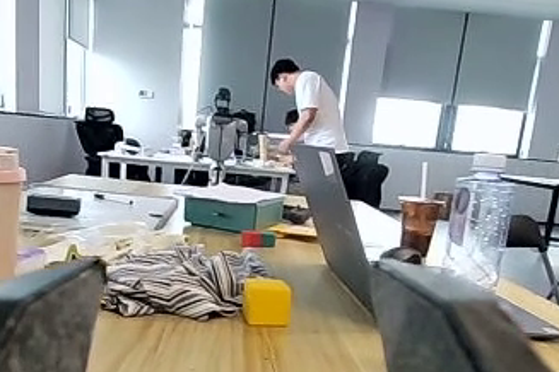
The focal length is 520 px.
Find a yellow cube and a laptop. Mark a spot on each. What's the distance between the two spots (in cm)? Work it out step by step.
Yellow cube: at (267, 296), depth ≈ 56.7 cm
Laptop: at (320, 162), depth ≈ 70.4 cm
Difference across the image ≈ 18.3 cm
Depth difference = 70.4 - 56.7 = 13.7 cm
Total distance = √(difference across the image² + depth difference²) = √(18.3² + 13.7²) = 22.9 cm
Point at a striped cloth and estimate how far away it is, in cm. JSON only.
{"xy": [183, 282], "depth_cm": 60.1}
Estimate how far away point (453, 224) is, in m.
0.585
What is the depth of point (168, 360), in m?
0.464
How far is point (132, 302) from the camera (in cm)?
58.7
